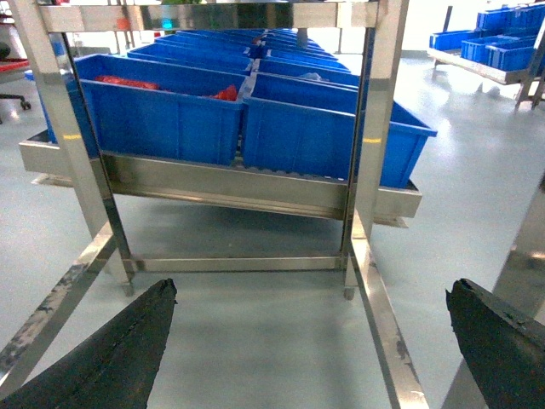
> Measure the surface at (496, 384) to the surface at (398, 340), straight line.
approx. 50.9 centimetres
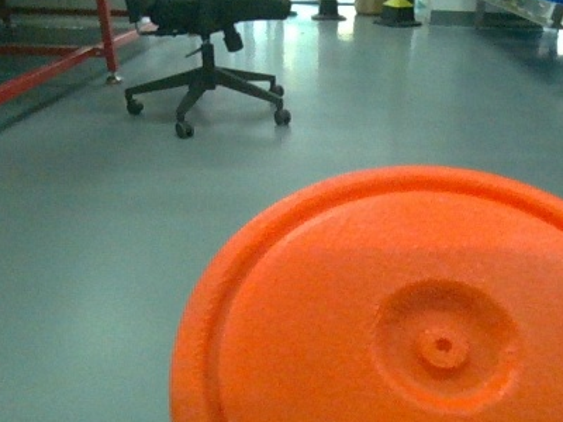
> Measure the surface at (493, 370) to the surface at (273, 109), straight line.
approx. 235.2 centimetres
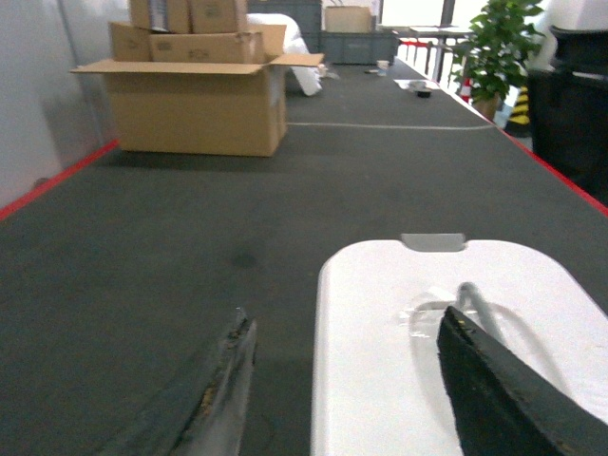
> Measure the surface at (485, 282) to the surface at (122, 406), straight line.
approx. 40.5 centimetres
